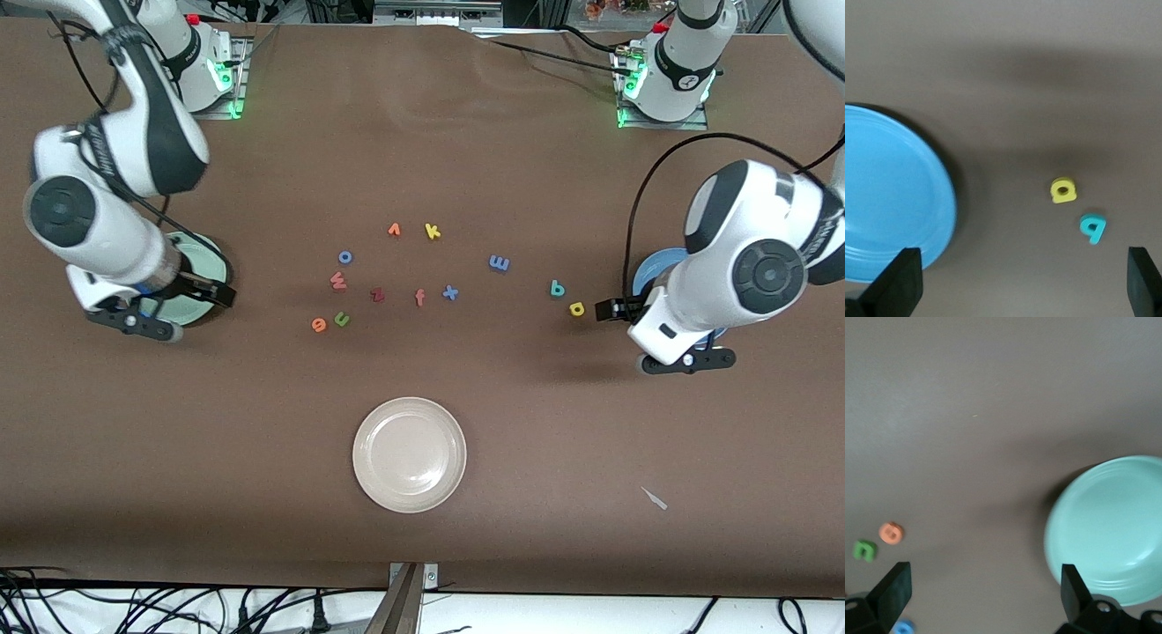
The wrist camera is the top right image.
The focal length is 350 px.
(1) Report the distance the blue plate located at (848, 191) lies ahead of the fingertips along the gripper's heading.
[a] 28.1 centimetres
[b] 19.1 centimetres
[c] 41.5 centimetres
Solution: b
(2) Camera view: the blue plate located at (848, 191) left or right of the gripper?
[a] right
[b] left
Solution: b
